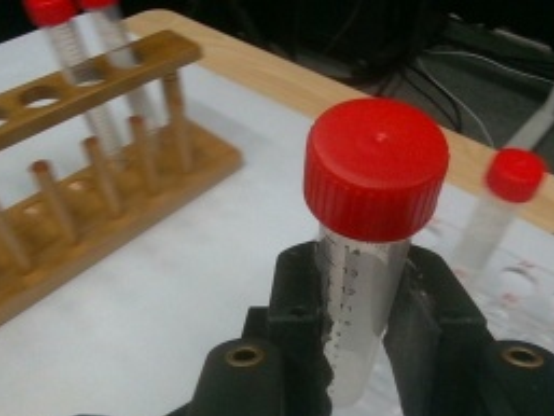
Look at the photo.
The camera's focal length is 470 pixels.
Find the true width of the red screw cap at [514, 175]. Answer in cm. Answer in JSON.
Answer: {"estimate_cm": 1.8}
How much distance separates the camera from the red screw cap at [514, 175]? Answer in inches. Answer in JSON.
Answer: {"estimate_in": 6.8}
